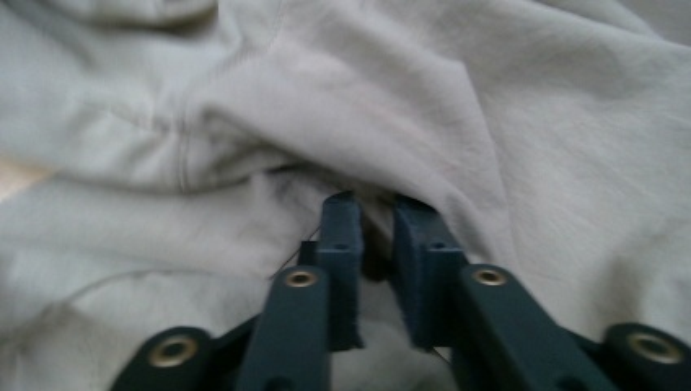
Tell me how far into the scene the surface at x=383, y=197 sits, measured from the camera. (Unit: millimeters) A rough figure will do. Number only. 110
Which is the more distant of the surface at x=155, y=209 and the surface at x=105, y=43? surface at x=105, y=43
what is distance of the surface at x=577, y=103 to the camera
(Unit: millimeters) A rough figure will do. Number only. 147
